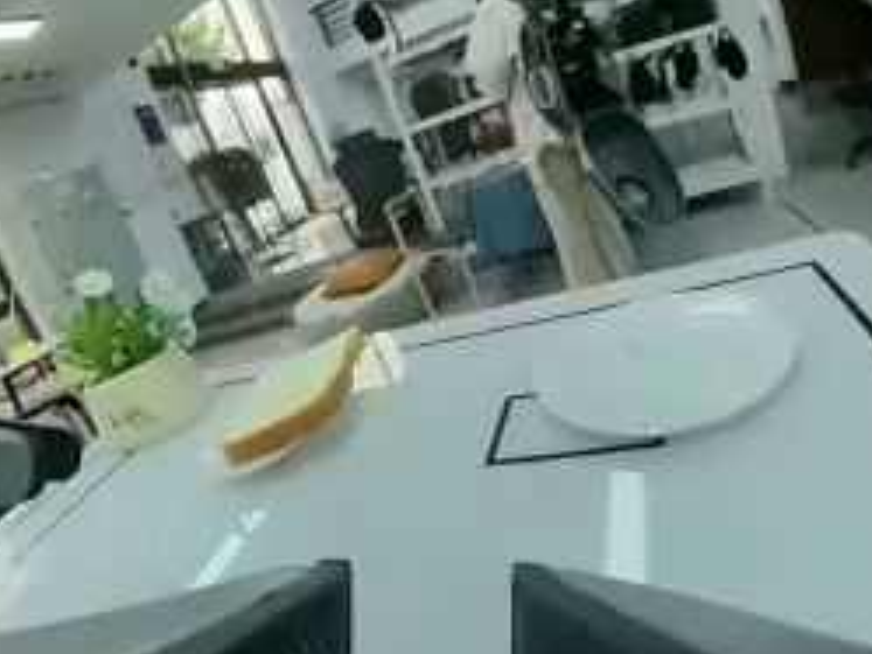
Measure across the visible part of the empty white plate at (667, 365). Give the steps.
Physical size ≈ 15.1 cm
Edges: (537, 367), (793, 367)
Apparent size = 793 - 537 = 256 px
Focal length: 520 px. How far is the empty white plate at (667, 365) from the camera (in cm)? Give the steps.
Distance = focal length · physical size / apparent size = 520 · 15.1 / 256 = 30.7 cm
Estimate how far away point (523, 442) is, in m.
0.29
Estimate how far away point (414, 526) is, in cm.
26.0
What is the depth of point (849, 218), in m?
2.12
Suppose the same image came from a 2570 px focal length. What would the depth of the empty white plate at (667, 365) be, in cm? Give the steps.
Distance = focal length · physical size / apparent size = 2570 · 15.1 / 256 = 151.6 cm
